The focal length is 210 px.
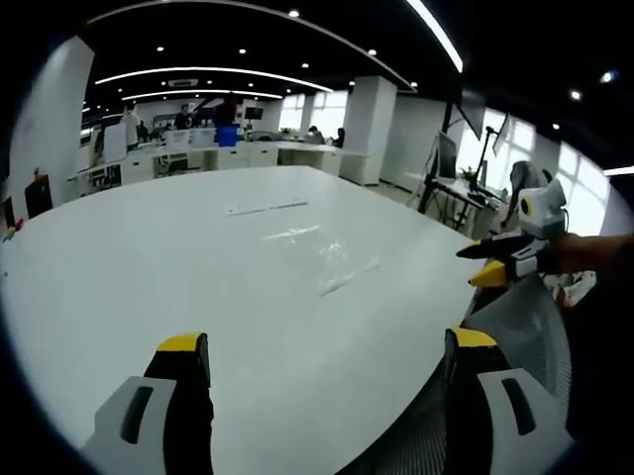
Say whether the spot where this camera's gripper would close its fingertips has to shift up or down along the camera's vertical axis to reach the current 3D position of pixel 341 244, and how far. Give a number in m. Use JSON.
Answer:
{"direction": "up", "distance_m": 0.036}

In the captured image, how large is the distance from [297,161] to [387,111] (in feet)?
8.63

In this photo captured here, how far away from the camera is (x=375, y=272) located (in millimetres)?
427

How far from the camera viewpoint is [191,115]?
384.0 cm

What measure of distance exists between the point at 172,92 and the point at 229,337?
22.094 ft

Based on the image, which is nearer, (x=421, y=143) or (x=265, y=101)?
(x=421, y=143)

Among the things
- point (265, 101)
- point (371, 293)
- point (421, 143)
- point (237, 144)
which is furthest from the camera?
point (265, 101)

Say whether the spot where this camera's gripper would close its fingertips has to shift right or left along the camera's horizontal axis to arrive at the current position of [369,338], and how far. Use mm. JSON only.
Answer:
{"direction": "right", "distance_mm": 71}

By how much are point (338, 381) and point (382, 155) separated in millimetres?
5172

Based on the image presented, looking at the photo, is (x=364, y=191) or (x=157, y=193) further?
(x=364, y=191)

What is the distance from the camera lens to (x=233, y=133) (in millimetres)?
2107

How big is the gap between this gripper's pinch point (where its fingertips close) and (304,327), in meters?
0.18

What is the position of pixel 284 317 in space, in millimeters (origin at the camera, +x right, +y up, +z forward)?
(-56, -115, 291)

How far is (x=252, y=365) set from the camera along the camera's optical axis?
0.693ft

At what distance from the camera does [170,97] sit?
3772 millimetres

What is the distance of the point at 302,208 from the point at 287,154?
10.867ft

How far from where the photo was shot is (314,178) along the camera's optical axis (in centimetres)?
109.1

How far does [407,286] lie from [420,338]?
134mm

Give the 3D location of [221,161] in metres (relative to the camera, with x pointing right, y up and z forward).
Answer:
(-1.169, 0.887, 2.106)

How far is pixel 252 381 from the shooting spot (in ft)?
0.63

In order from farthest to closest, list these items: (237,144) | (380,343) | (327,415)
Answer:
(237,144) > (380,343) > (327,415)

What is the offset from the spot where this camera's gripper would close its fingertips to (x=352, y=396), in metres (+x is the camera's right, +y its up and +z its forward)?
(0.037, -0.135, 0.070)

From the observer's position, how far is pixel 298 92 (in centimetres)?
573.8

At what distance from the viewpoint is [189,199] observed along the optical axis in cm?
61.8

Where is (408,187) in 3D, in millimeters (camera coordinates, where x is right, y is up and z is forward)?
(2140, 1282, 4848)

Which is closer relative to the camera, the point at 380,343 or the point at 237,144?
the point at 380,343

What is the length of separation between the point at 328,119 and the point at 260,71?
2.51 metres
